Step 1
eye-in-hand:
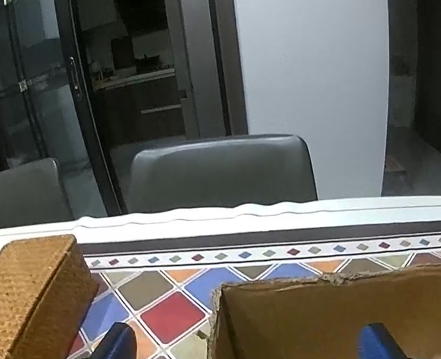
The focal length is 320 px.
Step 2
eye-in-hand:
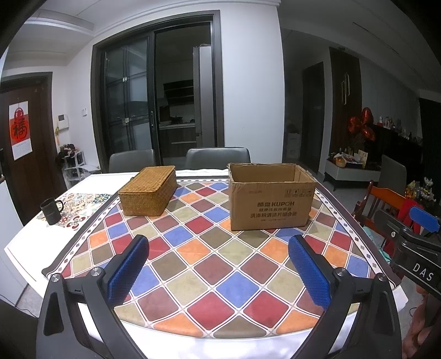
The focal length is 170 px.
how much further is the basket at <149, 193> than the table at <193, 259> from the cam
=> 13 centimetres
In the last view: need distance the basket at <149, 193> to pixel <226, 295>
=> 37 centimetres
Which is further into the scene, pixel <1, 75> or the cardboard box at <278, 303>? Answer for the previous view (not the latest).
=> Pixel <1, 75>
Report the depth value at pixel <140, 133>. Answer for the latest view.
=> 170 centimetres
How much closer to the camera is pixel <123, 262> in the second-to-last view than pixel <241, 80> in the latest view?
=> 82 centimetres
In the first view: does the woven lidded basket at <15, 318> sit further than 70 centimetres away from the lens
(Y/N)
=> N
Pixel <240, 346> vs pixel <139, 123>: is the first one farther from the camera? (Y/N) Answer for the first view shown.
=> N
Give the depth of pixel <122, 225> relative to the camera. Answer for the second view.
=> 48 centimetres
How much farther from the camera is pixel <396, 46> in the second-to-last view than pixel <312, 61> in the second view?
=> 71 centimetres
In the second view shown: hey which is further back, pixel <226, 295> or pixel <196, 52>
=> Pixel <196, 52>
